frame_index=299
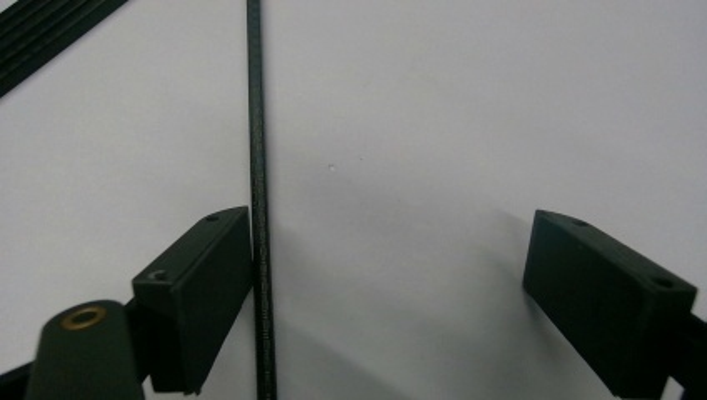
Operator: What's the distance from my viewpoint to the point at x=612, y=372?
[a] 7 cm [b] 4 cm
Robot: a
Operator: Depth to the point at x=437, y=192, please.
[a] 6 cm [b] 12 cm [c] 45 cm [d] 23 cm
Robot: b
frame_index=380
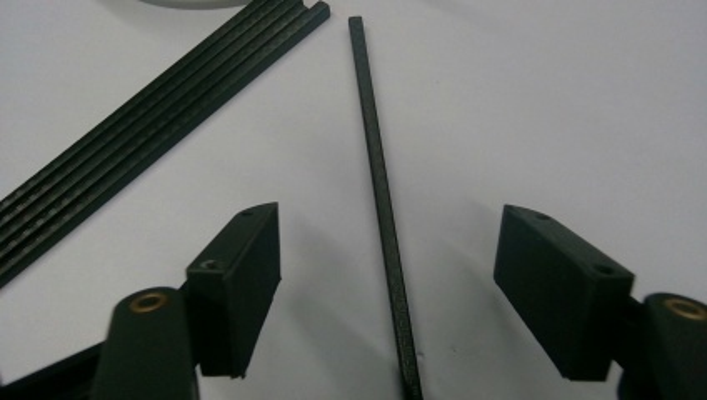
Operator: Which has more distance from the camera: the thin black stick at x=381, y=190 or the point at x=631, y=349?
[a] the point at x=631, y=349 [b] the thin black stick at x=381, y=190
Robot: b
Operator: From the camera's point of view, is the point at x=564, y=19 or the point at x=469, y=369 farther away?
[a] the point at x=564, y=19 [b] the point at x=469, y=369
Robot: a
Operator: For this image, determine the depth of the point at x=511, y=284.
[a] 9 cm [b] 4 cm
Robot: a
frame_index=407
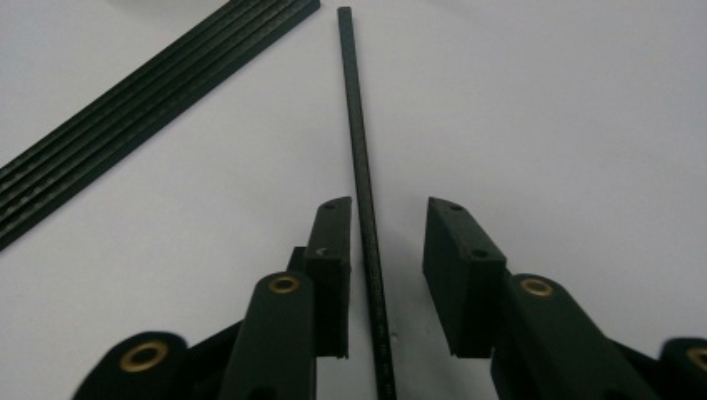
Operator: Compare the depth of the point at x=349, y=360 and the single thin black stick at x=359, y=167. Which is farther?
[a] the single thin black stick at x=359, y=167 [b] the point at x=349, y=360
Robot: a
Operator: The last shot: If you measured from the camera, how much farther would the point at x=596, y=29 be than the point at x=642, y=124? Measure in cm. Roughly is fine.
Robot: 2 cm
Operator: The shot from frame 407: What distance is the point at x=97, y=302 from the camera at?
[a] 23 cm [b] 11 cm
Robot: b
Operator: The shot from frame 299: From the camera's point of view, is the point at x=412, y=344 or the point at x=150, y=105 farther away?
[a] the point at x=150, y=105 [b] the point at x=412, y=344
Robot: a
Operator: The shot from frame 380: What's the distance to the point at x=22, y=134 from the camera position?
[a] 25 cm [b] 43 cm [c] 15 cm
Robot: c
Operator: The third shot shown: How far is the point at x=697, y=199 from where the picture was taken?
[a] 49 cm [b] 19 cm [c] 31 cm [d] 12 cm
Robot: d
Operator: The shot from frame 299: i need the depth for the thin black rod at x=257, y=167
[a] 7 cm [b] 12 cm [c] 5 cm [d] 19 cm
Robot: b
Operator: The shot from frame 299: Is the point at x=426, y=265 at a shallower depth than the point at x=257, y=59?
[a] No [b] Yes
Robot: b
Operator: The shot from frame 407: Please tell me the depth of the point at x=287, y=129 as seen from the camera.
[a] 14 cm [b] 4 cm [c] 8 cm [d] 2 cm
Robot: a
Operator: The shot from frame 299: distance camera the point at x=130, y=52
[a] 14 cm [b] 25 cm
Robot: a
